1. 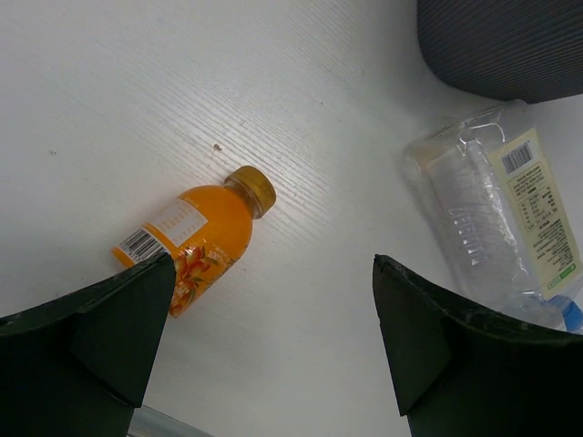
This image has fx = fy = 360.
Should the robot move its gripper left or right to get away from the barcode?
left
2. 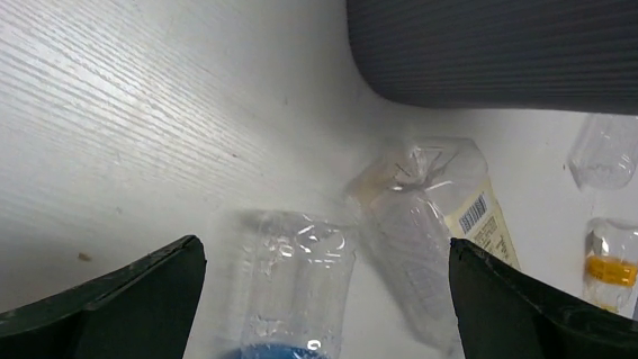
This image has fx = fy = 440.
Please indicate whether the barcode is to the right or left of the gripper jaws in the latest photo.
right
